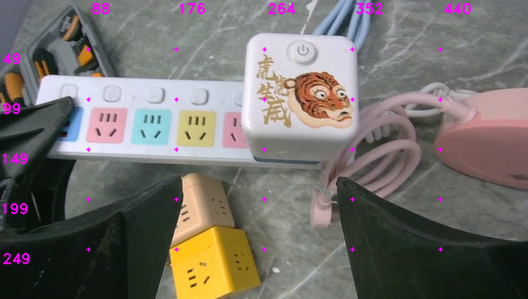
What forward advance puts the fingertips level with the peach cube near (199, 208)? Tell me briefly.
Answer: It's 38 mm.
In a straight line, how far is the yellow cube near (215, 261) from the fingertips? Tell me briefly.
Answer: Around 127 mm to the yellow cube near (215, 261).
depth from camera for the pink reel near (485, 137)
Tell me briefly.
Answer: 175 mm from the camera.
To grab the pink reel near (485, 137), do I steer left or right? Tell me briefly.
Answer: Confirmed: right.
